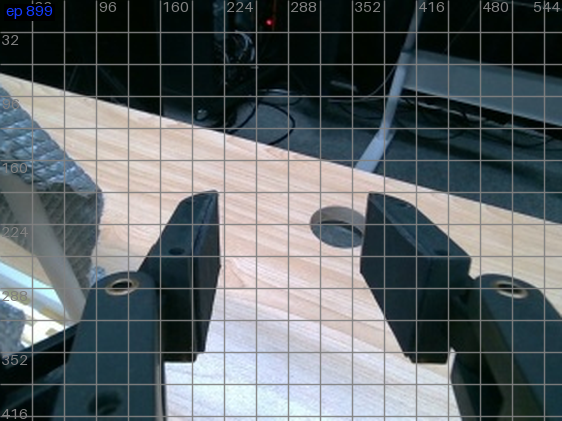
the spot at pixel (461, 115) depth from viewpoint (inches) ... 69.7
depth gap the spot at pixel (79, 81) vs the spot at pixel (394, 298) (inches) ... 49.6
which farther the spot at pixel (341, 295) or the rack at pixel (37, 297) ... spot at pixel (341, 295)
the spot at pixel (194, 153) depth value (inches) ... 15.2
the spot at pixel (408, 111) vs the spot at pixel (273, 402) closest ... spot at pixel (273, 402)
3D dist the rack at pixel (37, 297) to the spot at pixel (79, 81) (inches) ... 54.1
